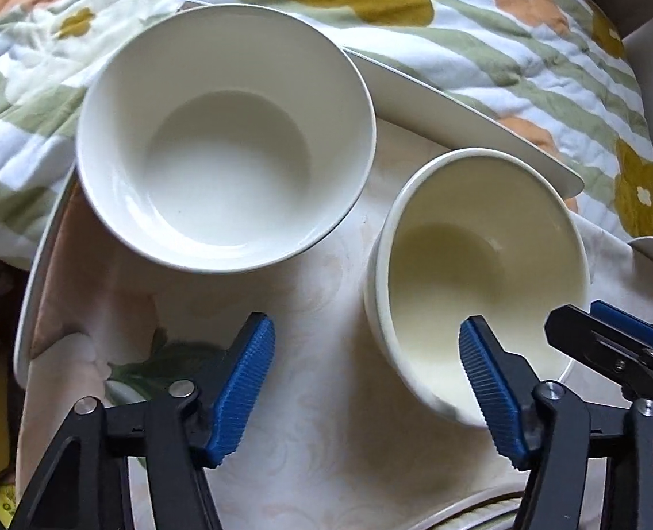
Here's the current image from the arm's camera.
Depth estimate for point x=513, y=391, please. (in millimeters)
76 millimeters
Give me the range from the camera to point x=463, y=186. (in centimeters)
14.2 centimeters
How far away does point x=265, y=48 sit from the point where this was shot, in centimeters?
12.9 centimeters
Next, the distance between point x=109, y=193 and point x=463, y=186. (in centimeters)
14.3 centimeters
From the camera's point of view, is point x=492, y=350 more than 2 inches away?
yep
